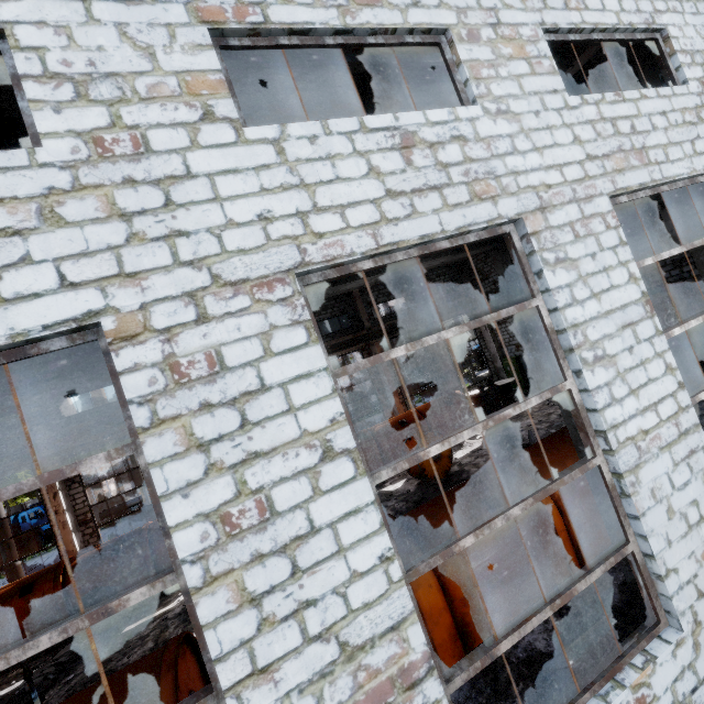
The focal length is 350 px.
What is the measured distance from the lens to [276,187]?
11.0ft

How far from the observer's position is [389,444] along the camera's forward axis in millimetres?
17797

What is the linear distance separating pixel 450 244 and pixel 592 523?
278 inches

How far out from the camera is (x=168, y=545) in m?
2.78

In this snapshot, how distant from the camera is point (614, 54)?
8273mm

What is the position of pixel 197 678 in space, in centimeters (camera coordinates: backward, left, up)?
(-632, 277, -585)

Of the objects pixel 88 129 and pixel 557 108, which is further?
pixel 557 108

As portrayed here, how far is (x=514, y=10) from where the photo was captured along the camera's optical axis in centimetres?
477

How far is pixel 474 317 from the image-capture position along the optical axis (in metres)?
26.0

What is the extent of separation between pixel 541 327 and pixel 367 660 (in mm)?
3909

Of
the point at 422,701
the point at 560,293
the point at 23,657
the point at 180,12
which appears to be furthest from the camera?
the point at 560,293

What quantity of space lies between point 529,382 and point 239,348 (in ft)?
78.4

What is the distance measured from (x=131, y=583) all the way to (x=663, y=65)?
21135mm

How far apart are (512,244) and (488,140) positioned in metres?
1.28

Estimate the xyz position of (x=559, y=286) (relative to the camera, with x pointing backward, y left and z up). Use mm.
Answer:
(-4254, -2506, 791)

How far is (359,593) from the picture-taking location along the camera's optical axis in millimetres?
3020

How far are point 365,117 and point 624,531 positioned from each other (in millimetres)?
5627

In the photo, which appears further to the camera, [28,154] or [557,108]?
[557,108]

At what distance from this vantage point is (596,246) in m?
4.55

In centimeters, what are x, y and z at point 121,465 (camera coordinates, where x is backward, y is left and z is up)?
(-3431, 2246, -1110)

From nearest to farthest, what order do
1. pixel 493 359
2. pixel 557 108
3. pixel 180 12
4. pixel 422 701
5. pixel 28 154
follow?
pixel 28 154 → pixel 422 701 → pixel 180 12 → pixel 557 108 → pixel 493 359

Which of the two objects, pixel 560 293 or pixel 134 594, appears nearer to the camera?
pixel 134 594

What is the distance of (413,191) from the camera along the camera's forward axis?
150 inches
